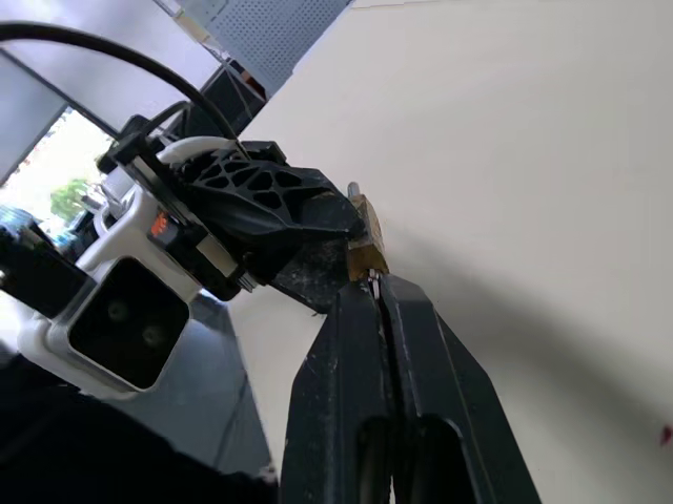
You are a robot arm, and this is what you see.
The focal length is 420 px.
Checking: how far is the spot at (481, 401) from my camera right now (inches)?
2.4 inches

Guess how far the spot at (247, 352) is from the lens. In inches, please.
13.6 inches

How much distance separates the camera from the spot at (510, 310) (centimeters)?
21.3 centimeters

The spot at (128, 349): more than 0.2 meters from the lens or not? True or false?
False

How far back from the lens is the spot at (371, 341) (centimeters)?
6.8 centimeters

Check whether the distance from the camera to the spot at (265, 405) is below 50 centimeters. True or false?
True

